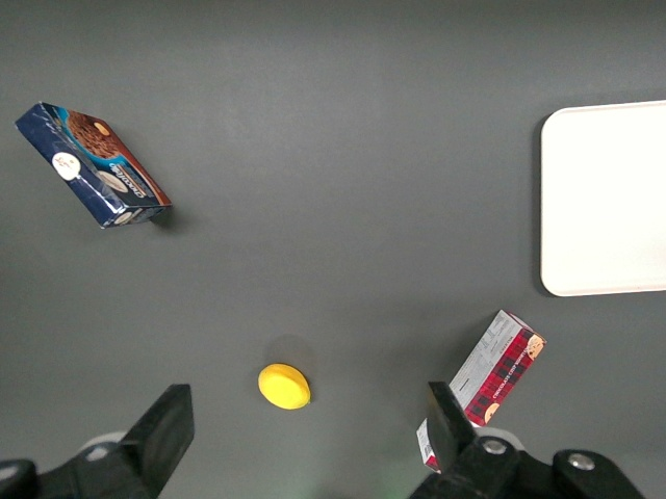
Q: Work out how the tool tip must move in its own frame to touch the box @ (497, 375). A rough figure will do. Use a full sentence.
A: The hand-frame displacement from the fingertips to the box @ (497, 375) is 23 centimetres right, 16 centimetres down and 34 centimetres forward.
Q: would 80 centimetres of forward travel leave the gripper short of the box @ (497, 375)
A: no
